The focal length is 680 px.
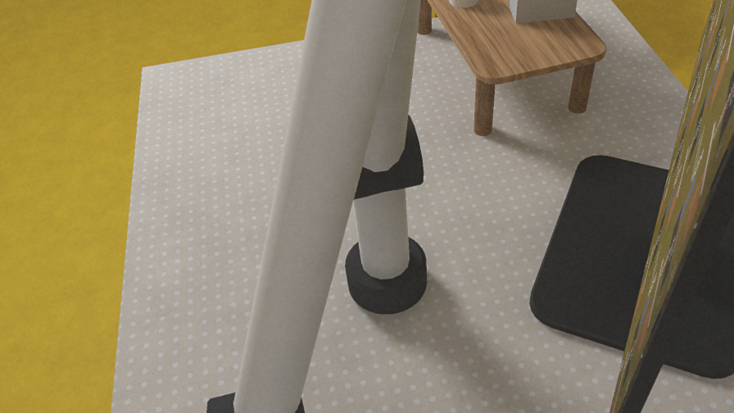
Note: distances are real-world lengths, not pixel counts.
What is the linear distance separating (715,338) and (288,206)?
0.391 meters

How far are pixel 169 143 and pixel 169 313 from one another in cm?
24.1

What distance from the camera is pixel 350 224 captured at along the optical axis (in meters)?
0.675

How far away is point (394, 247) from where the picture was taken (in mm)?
554

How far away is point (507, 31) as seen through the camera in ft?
2.388

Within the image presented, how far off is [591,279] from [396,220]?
19.2 cm

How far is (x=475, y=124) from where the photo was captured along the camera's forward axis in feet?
2.435

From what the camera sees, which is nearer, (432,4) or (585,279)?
(585,279)

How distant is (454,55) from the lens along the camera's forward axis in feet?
2.807

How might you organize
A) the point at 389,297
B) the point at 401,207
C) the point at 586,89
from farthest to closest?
the point at 586,89
the point at 389,297
the point at 401,207

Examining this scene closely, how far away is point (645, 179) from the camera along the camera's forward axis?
670 millimetres

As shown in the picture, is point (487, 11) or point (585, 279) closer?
point (585, 279)

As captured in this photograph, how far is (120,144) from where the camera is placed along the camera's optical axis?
2.055 m

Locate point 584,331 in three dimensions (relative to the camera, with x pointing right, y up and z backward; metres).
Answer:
(0.180, -0.103, -0.560)

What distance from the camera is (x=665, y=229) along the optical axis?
1.340ft

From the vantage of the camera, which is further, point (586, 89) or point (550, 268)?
point (586, 89)

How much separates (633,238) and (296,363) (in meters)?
0.365

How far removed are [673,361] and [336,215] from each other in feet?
1.110

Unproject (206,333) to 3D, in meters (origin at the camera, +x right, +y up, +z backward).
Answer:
(-0.142, -0.113, -0.600)

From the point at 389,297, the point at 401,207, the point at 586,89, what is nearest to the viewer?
the point at 401,207

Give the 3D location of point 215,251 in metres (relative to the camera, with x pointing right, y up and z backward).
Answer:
(-0.148, -0.045, -0.664)

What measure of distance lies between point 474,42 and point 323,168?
43.8cm

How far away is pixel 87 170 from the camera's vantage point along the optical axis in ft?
6.520
